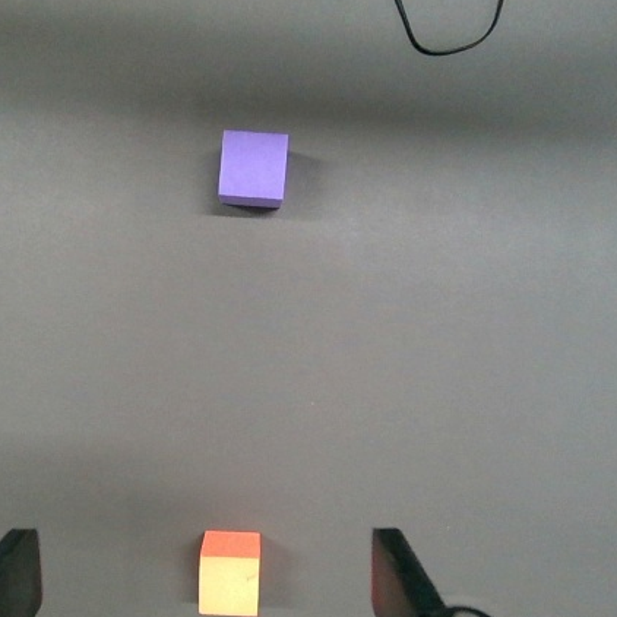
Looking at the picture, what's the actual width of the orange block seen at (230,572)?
~6 centimeters

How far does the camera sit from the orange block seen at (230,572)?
~57 centimeters

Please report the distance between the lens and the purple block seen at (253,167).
~53 centimeters

